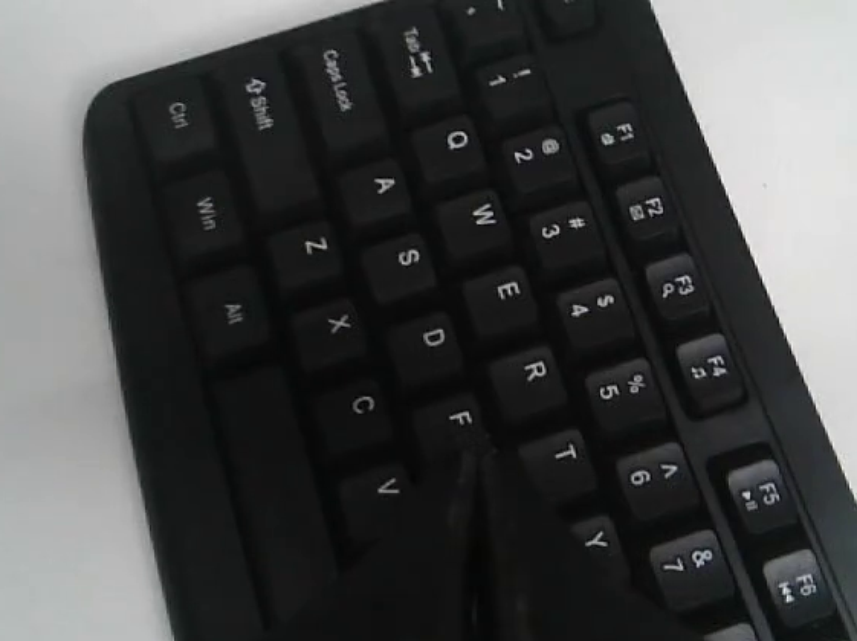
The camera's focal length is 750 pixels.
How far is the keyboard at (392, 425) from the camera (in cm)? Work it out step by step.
Actual size ~ 14.4 cm
Edges: (141, 480), (783, 341)
Size in pixels = sqrt((783 - 141)**2 + (480 - 341)**2) = 657 px
Depth = focal length * actual size / size in pixels = 750 * 14.4 / 657 = 16.4 cm
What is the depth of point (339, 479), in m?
0.161
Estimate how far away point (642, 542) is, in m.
0.158
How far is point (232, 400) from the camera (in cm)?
16.5
